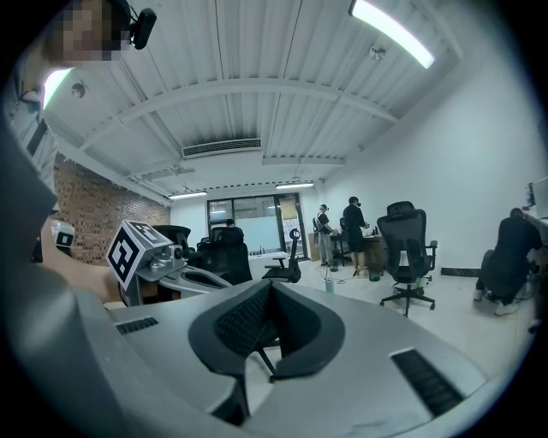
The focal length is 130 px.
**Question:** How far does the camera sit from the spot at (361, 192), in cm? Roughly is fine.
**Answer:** 273

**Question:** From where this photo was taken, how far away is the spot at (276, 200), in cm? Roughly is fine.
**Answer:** 461

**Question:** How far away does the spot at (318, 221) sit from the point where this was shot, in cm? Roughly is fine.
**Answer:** 337

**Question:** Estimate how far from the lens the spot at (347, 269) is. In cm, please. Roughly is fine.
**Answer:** 265

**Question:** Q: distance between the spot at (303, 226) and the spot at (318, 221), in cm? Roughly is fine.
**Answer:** 120

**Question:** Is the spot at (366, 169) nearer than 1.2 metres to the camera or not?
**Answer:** no

